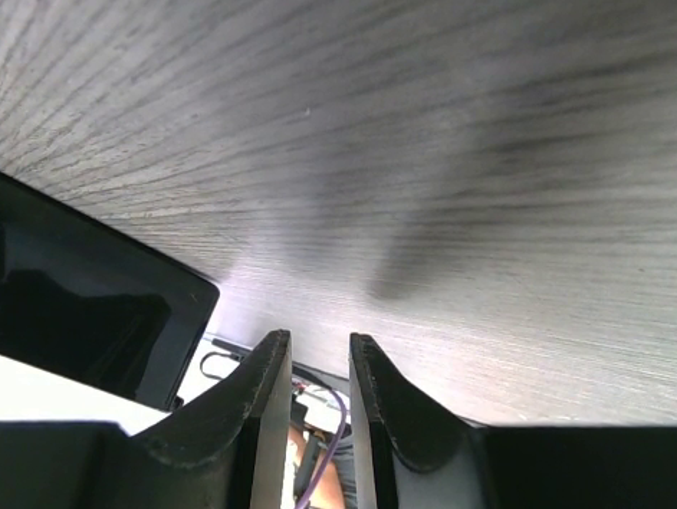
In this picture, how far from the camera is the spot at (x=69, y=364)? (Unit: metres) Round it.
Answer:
It's about 0.19 metres away.
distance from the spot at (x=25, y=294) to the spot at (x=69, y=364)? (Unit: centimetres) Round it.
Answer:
My estimate is 3 centimetres.
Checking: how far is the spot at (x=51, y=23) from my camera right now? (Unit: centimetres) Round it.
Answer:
6 centimetres from the camera.
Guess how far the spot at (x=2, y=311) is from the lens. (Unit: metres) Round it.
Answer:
The camera is 0.17 metres from the spot at (x=2, y=311).
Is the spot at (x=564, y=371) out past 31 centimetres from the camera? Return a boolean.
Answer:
False
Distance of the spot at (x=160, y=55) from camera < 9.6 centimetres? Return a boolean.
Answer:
True
